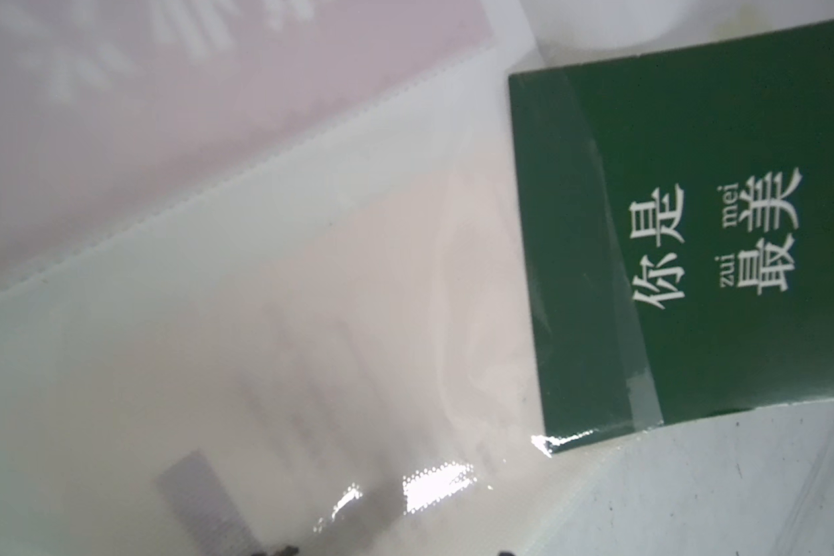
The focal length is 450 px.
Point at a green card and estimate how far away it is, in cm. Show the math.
Location: (752, 183)
Opposite edges: (742, 39), (788, 401)
Apparent span = √((788 − 742)² + (401 − 39)²) = 365 px
Physical span ≈ 9.6 cm
Depth = focal length × physical span ÷ apparent span = 450 × 9.6 ÷ 365 = 11.8 cm
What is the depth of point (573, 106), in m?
0.12
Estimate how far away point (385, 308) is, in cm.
10.8
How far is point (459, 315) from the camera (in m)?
0.12
